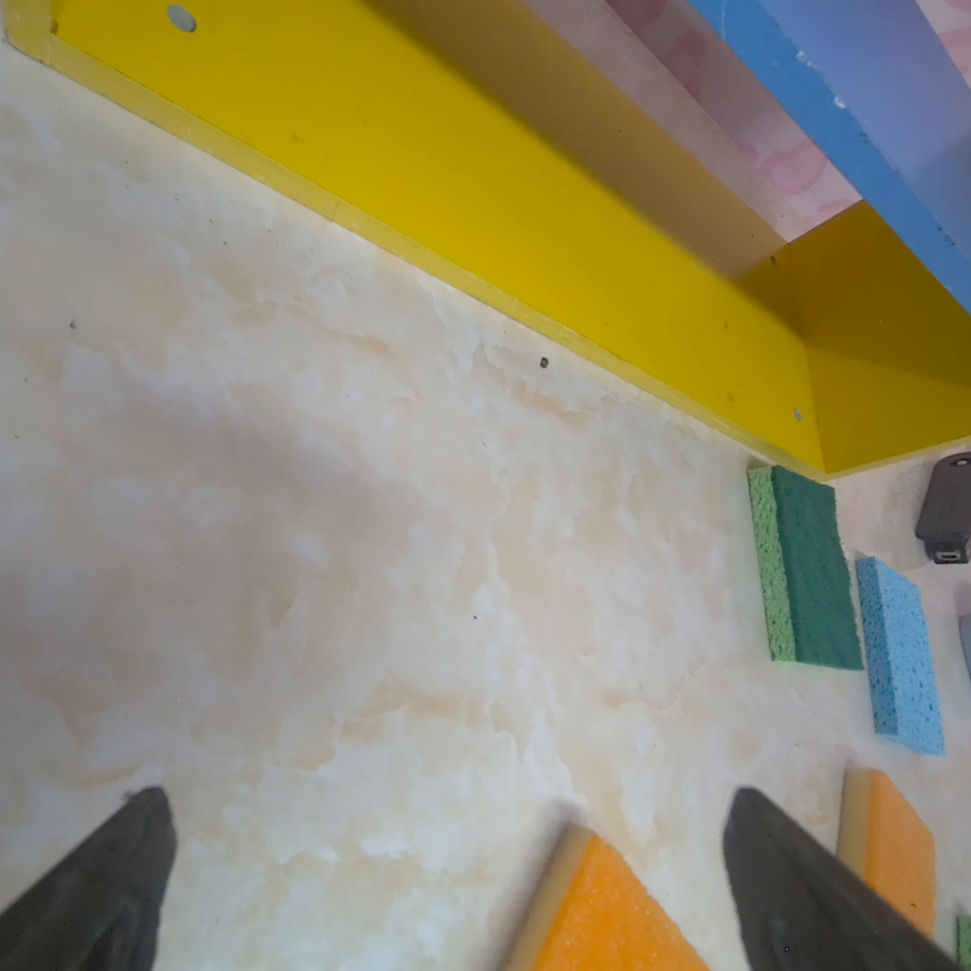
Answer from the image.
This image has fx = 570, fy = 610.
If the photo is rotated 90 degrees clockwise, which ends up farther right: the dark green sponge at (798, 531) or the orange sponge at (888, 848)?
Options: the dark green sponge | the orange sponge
the dark green sponge
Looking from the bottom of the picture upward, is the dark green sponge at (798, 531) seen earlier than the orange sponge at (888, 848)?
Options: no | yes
no
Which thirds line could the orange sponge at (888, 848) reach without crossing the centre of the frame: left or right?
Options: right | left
right
